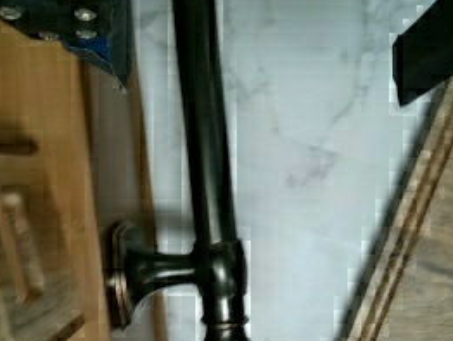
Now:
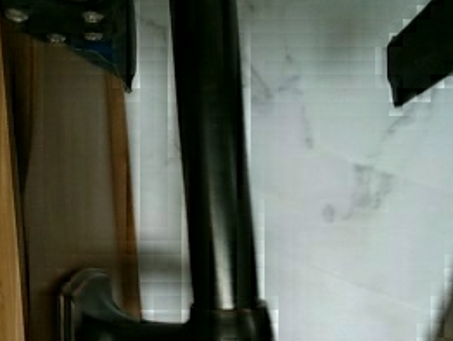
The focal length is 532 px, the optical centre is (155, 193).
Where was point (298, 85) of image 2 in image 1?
[268, 89]
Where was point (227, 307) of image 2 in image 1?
[216, 241]
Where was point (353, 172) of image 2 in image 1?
[308, 151]
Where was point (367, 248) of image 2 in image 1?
[317, 205]
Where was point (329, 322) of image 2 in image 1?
[291, 258]
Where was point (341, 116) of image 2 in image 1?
[299, 111]
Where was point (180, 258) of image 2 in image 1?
[181, 215]
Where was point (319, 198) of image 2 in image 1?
[283, 170]
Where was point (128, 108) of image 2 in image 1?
[145, 109]
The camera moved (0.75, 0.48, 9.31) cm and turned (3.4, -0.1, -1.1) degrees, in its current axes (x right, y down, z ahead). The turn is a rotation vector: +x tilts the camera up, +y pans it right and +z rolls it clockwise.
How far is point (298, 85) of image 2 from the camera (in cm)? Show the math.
Match in image 1: (268, 89)
Lens distortion: small
Without the rotation = (268, 89) rotated by (-3.4, 0.1, 1.1) degrees = (270, 124)
Shift in y = 124 − 85 = 39 px
Pixels from centre = 124 − 193 = -69 px
Depth = (focal length × move down − pixels from centre × move ahead) ÷ shift = (532 × 0.48 − (-69) × 9.31) ÷ 39 = (255.36 − (-642.39)) ÷ 39 = 897.75 ÷ 39 = 23.0 cm
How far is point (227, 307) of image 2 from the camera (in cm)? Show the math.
Match in image 1: (216, 241)
Lens distortion: small
Without the rotation = (216, 241) rotated by (-3.4, 0.1, 1.1) degrees = (216, 274)
Shift in y = 274 − 307 = -33 px
Pixels from centre = 274 − 193 = 81 px
Depth = (focal length × move down − pixels from centre × move ahead) ÷ shift = (532 × 0.48 − 81 × 9.31) ÷ (-33) = (255.36 − 754.11) ÷ (-33) = -498.75 ÷ (-33) = 15.1 cm
